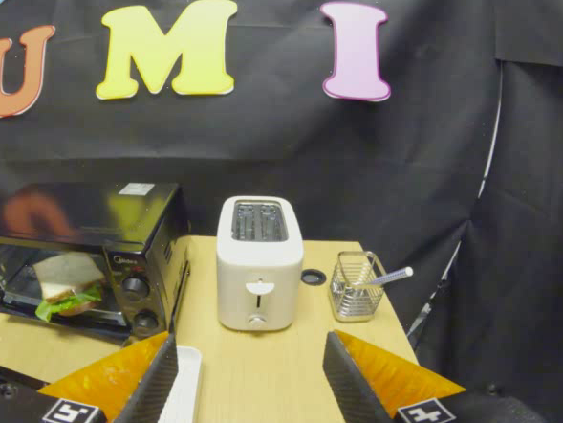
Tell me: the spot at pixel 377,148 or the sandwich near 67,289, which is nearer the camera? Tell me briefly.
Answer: Should be the sandwich near 67,289.
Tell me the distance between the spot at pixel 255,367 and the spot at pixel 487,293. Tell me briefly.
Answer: About 712 millimetres apart.
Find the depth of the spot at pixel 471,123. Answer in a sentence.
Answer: I'd say 707 millimetres.
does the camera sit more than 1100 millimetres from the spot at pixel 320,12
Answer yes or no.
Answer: no
